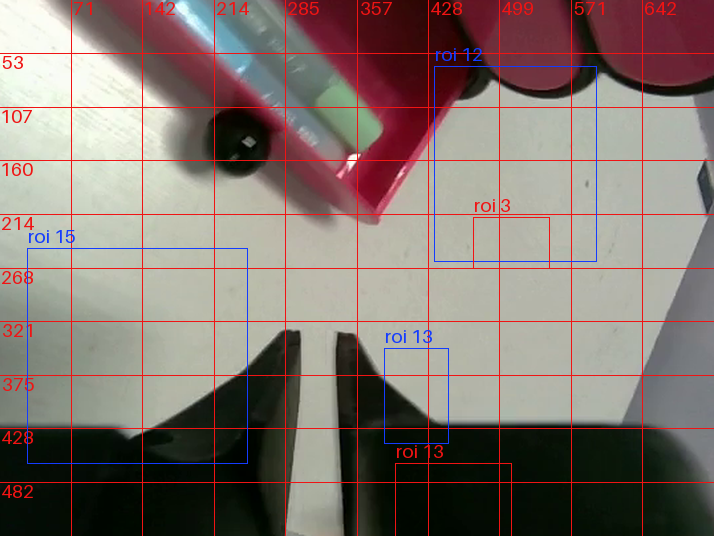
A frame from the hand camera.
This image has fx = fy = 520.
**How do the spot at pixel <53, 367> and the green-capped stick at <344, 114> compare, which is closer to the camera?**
the spot at pixel <53, 367>

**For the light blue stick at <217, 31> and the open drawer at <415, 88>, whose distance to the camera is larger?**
the open drawer

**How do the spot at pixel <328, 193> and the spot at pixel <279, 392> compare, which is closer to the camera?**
the spot at pixel <279, 392>

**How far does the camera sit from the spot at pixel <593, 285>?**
58.5cm

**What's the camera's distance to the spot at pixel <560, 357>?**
56.8cm

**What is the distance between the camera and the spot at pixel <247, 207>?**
27.2cm

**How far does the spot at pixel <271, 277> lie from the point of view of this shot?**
29.1cm

